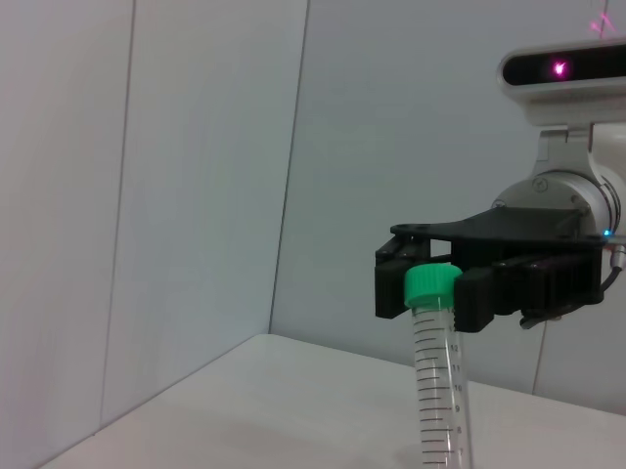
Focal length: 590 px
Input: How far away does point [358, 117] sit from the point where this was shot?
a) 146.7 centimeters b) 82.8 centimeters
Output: b)
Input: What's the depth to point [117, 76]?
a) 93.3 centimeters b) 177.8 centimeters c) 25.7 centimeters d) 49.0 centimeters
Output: d)
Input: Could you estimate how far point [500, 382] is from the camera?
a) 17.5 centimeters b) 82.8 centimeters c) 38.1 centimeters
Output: b)
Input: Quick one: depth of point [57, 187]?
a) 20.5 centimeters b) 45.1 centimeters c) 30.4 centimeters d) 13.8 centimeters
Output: b)
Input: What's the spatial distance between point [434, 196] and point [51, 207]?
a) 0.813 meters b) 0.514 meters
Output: b)
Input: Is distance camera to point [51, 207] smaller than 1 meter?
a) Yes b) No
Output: a)
